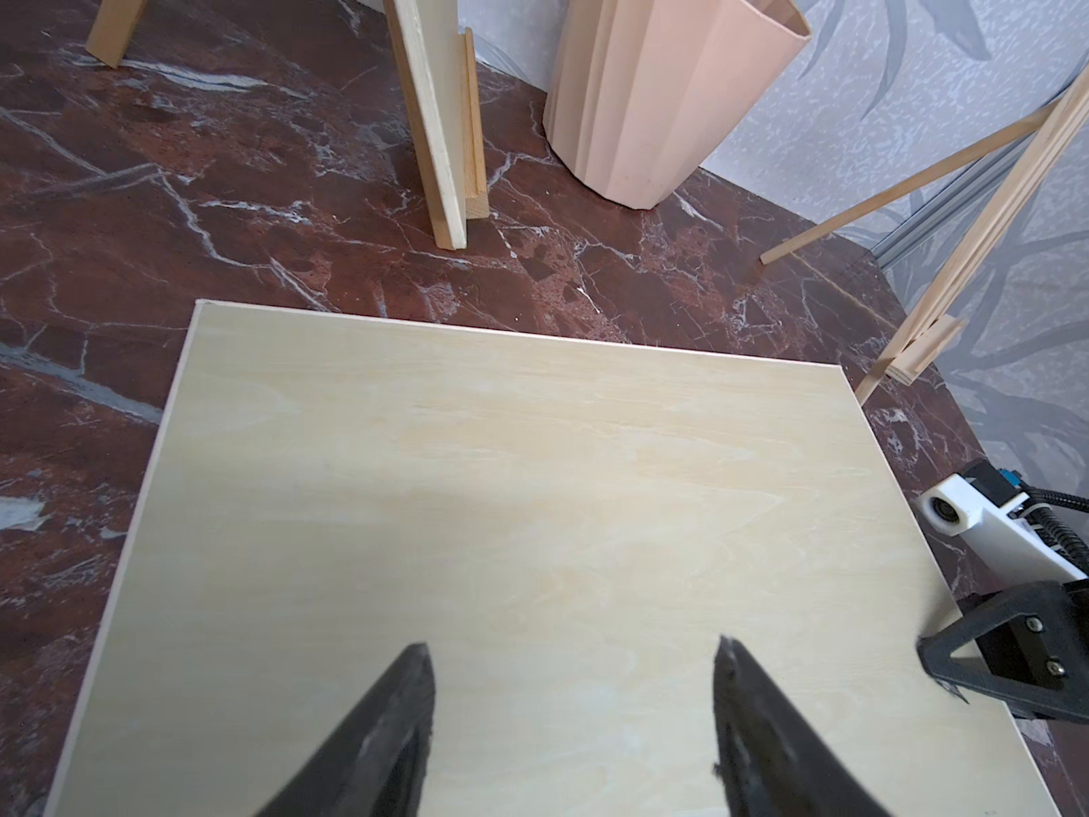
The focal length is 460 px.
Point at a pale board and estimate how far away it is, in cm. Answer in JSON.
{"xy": [554, 506], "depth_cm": 26.7}
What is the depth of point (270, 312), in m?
0.248
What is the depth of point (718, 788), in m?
0.225
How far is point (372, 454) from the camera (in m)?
0.236
